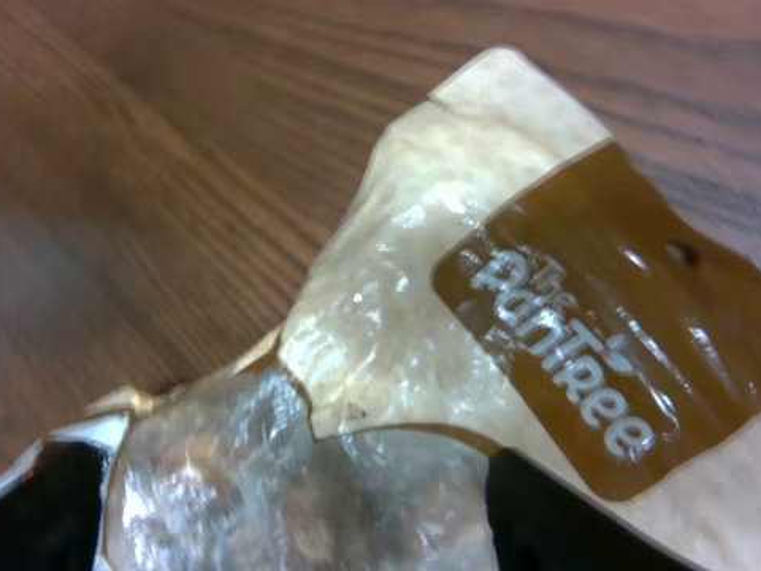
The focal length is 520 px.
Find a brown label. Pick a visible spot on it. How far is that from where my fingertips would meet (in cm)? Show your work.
Where the fingertips would meet: pixel (306, 471), depth: about 9.5 cm
Brown label: pixel (649, 341), depth: about 11.6 cm
Forward = object depth - fingertip depth = 11.6 - 9.5 = 2.1 cm
Right of the fingertips: about 7.8 cm
Down from the fingertips: about -2.1 cm
Distance = sqrt(forward^2 + right^2 + down^2) = sqrt(2.1^2 + 7.8^2 + (-2.1)^2) = 8.3 cm
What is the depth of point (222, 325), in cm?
19.7
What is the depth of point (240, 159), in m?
0.20
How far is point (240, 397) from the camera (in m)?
0.15
